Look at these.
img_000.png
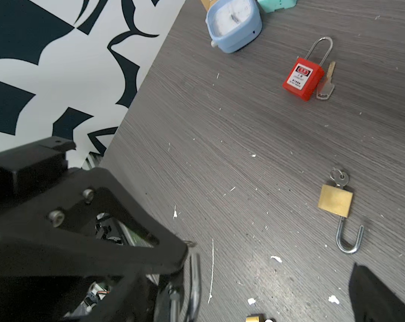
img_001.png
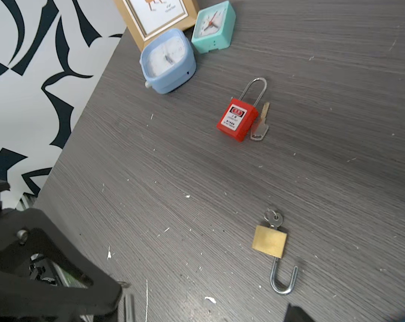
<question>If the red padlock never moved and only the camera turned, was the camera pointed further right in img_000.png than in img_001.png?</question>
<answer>no</answer>
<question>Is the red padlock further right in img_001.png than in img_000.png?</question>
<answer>no</answer>
